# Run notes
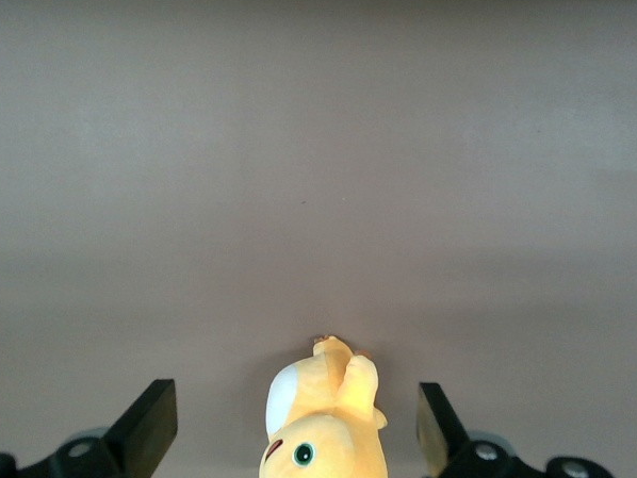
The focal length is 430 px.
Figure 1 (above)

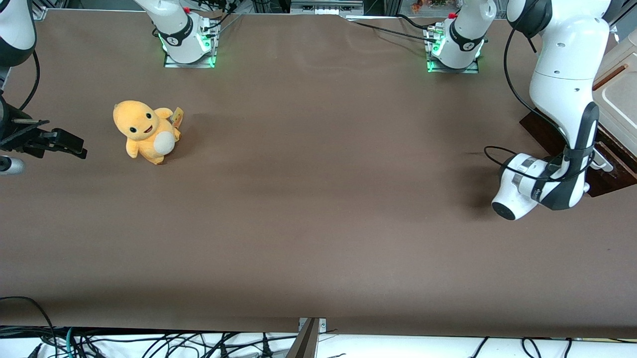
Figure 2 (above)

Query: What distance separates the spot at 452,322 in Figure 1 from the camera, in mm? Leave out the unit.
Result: 551
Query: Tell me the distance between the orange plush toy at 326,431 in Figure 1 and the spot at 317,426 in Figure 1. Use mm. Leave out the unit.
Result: 10
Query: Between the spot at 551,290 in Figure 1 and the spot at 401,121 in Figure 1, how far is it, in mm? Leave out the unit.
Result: 292
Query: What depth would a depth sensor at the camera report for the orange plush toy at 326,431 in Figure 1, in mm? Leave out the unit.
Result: 422
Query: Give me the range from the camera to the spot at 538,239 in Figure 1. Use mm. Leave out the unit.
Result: 534
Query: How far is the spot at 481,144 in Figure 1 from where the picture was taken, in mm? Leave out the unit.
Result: 524
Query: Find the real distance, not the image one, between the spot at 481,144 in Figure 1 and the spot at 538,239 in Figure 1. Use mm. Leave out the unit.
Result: 142
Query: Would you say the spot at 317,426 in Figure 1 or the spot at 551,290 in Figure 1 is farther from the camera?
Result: spot at 551,290 in Figure 1
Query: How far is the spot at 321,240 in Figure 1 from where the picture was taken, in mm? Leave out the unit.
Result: 546
